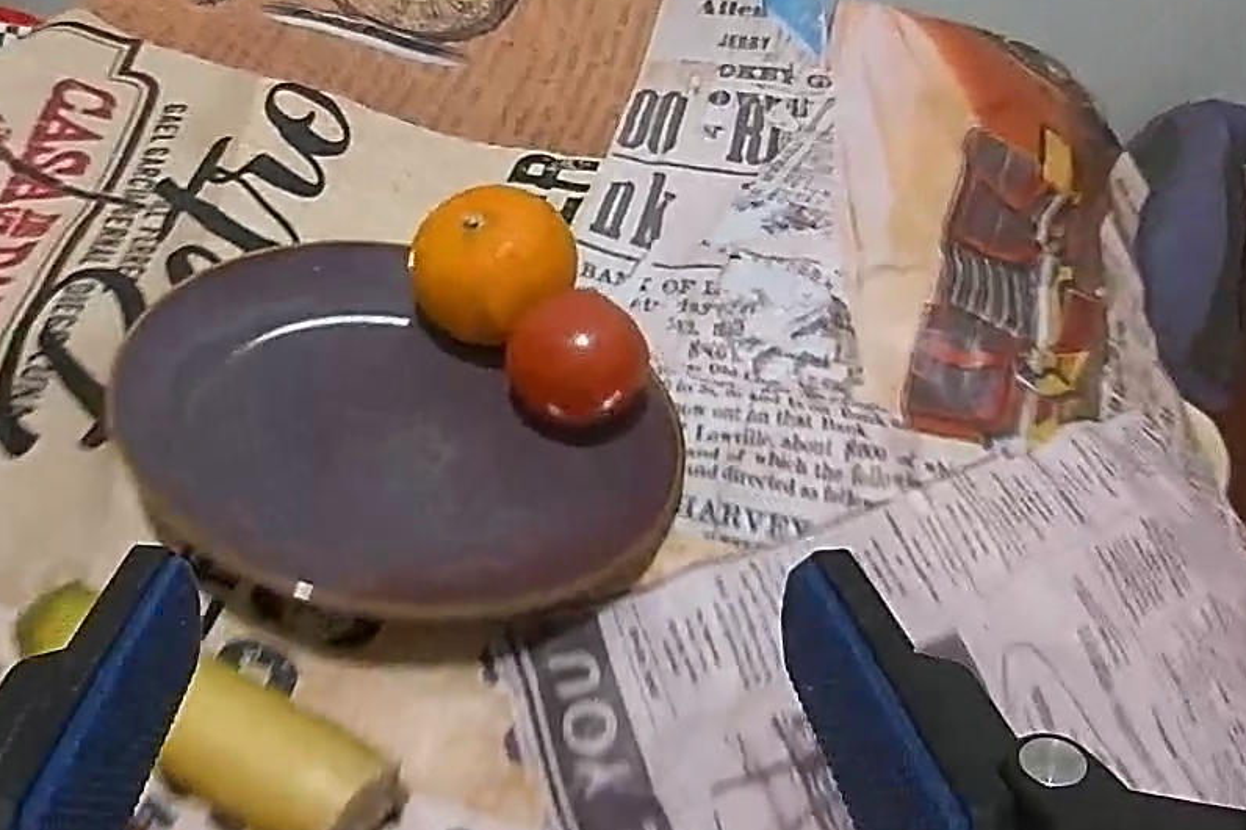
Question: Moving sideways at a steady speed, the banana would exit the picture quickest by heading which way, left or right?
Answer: left

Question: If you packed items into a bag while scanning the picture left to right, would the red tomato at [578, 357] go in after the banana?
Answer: yes

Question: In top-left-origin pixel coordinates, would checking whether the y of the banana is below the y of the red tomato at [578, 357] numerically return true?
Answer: no

